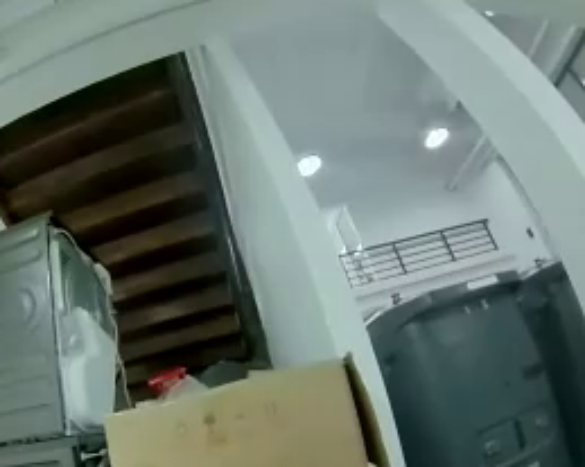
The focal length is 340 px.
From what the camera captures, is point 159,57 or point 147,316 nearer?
point 159,57

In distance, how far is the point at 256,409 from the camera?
58.6 centimetres

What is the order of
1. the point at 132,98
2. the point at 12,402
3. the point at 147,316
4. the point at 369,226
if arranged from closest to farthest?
the point at 12,402 → the point at 132,98 → the point at 147,316 → the point at 369,226

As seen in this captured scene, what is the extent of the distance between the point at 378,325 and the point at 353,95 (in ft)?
13.974

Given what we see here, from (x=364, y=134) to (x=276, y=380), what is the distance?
5282mm

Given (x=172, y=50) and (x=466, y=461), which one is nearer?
(x=466, y=461)

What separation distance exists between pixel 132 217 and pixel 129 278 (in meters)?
0.461

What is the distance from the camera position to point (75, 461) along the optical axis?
25.61 inches

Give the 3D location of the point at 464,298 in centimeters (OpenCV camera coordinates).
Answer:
(52.9, 17.2, 106.2)

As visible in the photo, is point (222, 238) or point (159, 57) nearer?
point (159, 57)

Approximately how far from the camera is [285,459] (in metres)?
0.555

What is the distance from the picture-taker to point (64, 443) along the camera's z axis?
26.22 inches

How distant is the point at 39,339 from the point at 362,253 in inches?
239.52

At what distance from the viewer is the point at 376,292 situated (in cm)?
575.6

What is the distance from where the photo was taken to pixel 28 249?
3.181ft

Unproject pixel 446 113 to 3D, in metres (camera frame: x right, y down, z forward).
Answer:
(2.389, -1.874, 5.587)

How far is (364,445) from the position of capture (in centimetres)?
61.1

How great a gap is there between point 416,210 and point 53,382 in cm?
664.9

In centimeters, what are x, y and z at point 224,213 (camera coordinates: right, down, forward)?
(-41.1, -13.5, 216.5)

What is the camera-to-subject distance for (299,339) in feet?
4.256

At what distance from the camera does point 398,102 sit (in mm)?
5101

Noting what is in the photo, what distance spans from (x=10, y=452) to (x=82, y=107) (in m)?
1.672

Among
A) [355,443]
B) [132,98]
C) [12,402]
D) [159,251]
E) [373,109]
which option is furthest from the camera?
[373,109]
